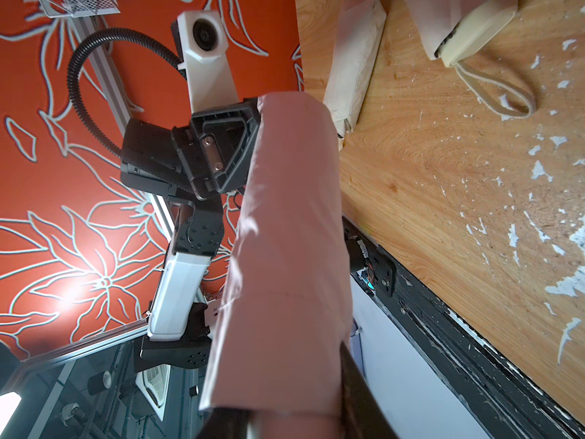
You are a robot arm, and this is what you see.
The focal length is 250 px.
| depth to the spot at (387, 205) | 40 centimeters |
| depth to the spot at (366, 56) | 31 centimeters |
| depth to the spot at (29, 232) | 60 centimeters |
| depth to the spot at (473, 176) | 24 centimeters |
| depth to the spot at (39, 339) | 71 centimeters |
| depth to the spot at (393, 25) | 29 centimeters |
